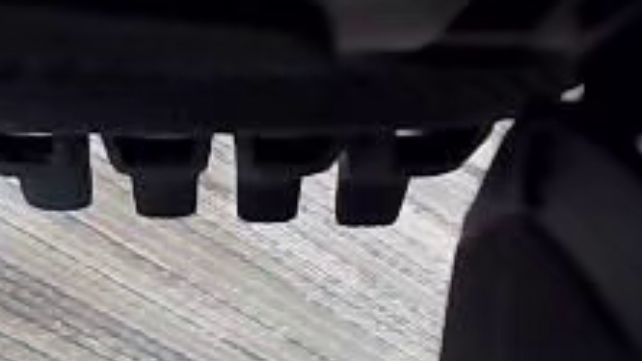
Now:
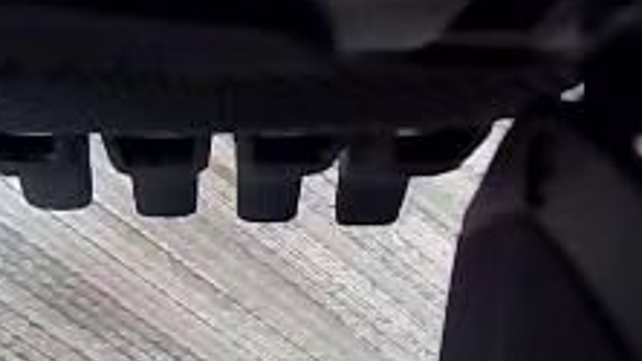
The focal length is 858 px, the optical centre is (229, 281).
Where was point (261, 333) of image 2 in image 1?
[210, 306]
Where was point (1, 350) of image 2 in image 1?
out of view
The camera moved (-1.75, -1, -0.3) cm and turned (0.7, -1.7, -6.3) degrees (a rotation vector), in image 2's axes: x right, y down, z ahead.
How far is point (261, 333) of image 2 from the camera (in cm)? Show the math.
Match in image 1: (210, 306)
Lens distortion: small
With the camera's turn undone = (210, 306) rotated by (-0.7, 1.7, 6.3) degrees = (232, 316)
Shift in x = 232 - 261 = -29 px
Pixels from centre = 232 - 229 = 3 px
Depth = (focal length × move right - pixels from centre × move ahead) / shift = (858 × (-1.75) - 3 × (-0.3)) / (-29) = (-1501.5 - (-0.9)) / (-29) = -1500.6 / (-29) = 51.7 cm
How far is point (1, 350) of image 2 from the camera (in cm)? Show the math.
Match in image 1: out of view, so can't triangulate
Depth ≈ 45.1 cm
